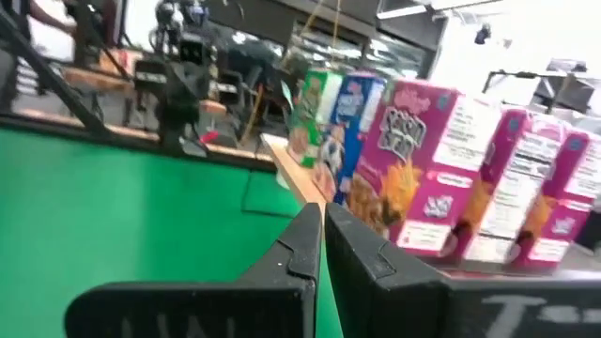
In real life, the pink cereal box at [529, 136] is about 4.4 inches long.
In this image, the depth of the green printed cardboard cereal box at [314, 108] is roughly 14.9 inches.
